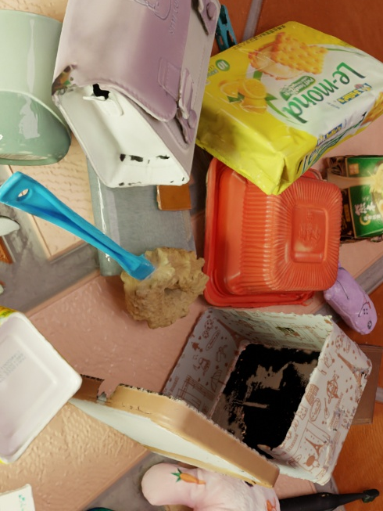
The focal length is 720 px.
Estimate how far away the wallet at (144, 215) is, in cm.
67.4
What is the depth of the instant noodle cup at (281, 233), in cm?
77.5
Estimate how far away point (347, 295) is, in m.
0.861
